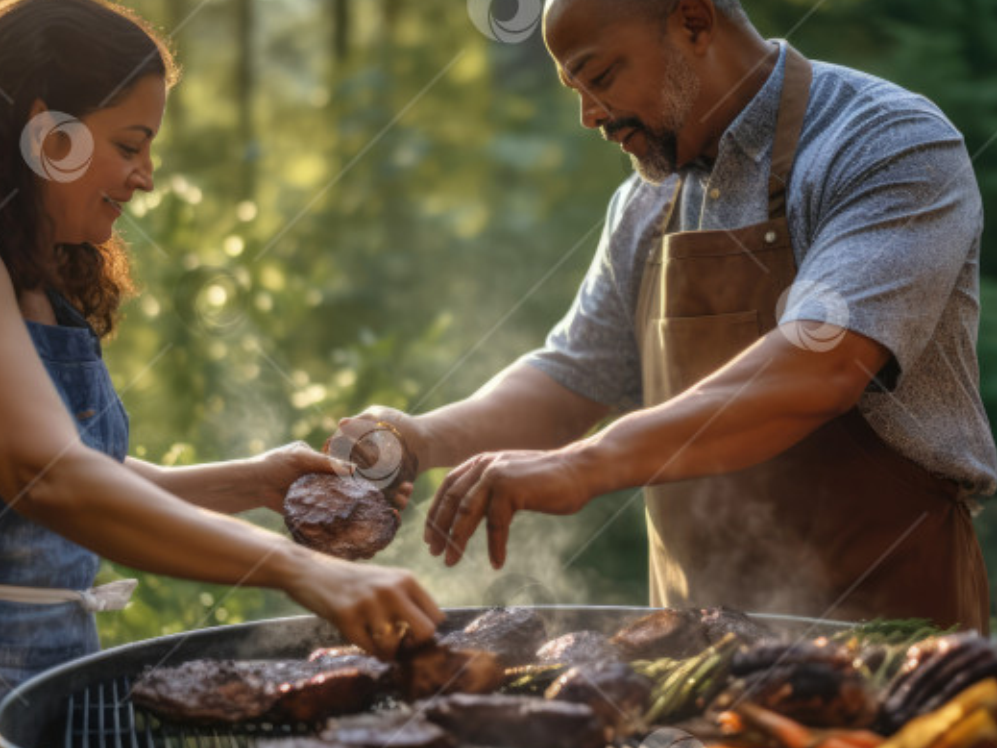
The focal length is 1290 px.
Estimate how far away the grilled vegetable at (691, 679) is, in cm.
244.7
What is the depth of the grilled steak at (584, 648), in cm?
274.6
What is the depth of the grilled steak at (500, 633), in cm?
290.2
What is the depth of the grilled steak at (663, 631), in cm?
280.1
